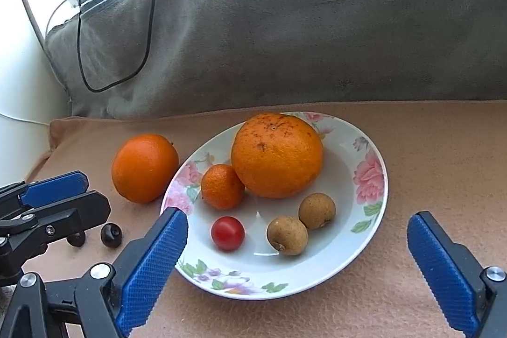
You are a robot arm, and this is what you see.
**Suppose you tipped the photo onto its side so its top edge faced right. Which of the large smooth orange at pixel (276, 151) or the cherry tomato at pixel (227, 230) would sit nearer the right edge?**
the large smooth orange

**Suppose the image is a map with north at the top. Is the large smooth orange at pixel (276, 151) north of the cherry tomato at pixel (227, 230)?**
yes

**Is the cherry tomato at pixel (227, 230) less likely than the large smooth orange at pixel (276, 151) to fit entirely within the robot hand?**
no

